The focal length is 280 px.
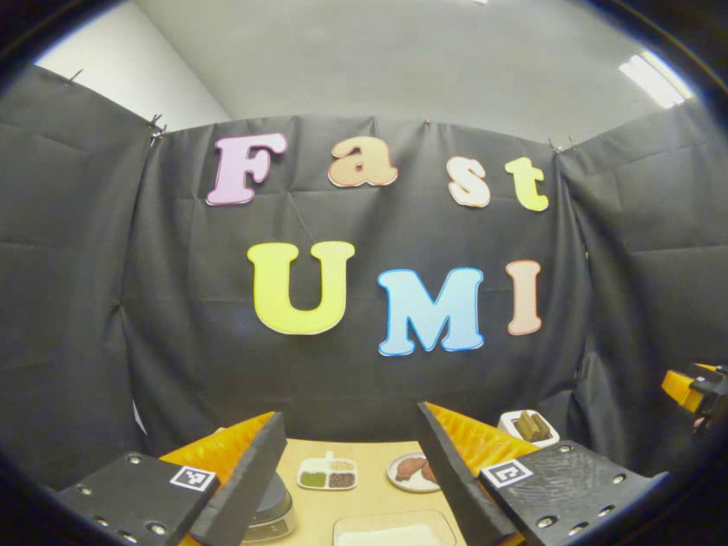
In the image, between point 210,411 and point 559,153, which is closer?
point 210,411

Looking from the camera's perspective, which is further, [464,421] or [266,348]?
[266,348]

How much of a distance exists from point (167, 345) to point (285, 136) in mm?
1052

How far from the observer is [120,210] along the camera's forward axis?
76.4 cm

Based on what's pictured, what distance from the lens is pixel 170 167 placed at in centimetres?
91.1

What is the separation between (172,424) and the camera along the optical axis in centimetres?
76.7

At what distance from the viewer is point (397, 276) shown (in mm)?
915

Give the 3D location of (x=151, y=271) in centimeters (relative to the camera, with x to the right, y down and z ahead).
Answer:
(-81.0, -1.8, 83.7)

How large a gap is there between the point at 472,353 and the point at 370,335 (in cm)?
37.4

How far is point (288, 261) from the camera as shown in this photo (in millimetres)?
914

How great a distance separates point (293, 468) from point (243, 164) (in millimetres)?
1233

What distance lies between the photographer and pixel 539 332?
90.6cm

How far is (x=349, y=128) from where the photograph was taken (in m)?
1.002

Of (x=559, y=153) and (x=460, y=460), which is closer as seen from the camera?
(x=460, y=460)

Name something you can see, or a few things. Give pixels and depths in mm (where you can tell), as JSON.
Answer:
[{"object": "white holder", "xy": [529, 427], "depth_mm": 542}, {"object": "rice cooker", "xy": [272, 509]}, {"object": "wooden table", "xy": [372, 499]}]

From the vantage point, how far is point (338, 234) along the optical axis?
0.932 meters

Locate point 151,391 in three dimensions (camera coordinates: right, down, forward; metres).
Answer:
(-0.844, 0.532, 0.767)

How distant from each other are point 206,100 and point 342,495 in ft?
9.901
